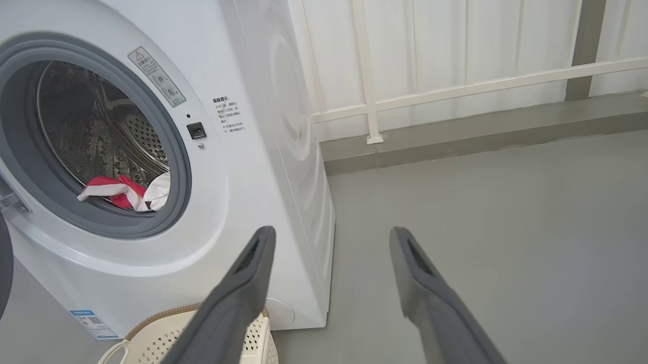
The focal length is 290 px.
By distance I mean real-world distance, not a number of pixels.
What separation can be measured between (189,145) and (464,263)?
630 mm

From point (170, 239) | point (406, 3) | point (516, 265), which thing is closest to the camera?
point (170, 239)

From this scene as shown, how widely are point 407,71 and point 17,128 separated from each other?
1114 mm

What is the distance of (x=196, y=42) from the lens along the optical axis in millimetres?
338

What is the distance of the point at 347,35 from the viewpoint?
42.07 inches

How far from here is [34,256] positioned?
54.3cm

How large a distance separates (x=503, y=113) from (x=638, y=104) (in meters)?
0.44

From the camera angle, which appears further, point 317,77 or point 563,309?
point 317,77

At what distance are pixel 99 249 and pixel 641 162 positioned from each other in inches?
55.80

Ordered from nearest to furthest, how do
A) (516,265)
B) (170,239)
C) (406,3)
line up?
(170,239) < (516,265) < (406,3)

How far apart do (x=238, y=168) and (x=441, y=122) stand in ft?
3.43

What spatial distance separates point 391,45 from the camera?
1.08 metres

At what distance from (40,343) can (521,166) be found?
152.4cm

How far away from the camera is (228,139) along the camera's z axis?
0.39 m

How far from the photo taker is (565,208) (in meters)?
0.74

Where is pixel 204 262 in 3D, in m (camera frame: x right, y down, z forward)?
(-0.215, 0.145, 0.512)

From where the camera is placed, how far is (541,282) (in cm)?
58.3

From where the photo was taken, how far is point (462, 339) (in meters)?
0.06

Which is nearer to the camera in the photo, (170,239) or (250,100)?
(250,100)

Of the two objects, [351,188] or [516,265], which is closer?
[516,265]

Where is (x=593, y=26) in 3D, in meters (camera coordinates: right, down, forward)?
(0.904, -0.524, 0.934)

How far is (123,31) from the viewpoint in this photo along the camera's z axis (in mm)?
350

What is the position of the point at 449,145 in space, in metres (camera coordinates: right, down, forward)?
(0.468, -0.137, 1.080)
